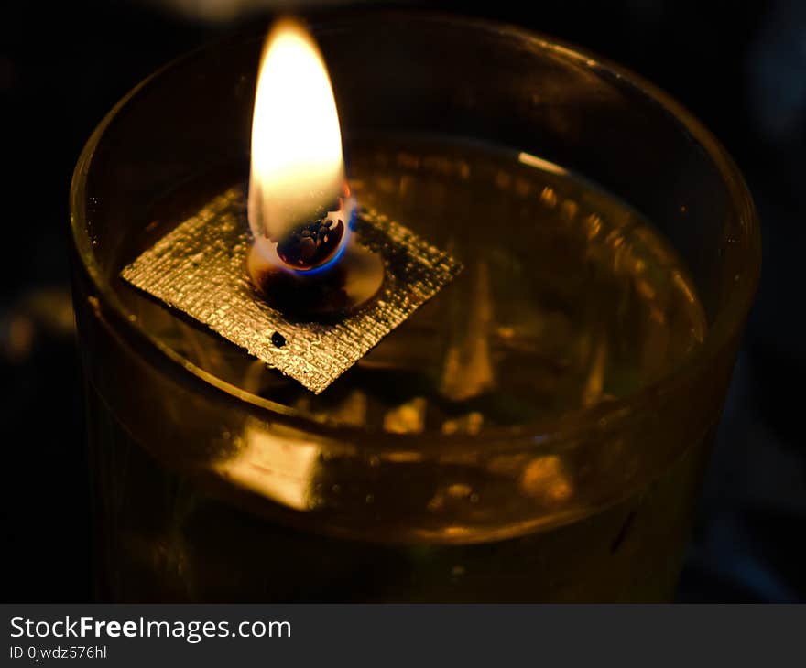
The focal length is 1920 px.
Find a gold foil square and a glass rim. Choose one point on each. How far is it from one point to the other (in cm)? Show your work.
Gold foil square: pixel (250, 321), depth ≈ 20.2 cm
Glass rim: pixel (449, 443), depth ≈ 17.7 cm
Gap across the image ≈ 2.3 cm
Depth gap = 20.2 − 17.7 = 2.5 cm
Straight-line distance = √(gap across the image² + depth gap²) = √(2.3² + 2.5²) = 3.4 cm
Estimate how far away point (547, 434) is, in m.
0.178
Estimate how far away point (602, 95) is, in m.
0.225
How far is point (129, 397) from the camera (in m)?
0.192
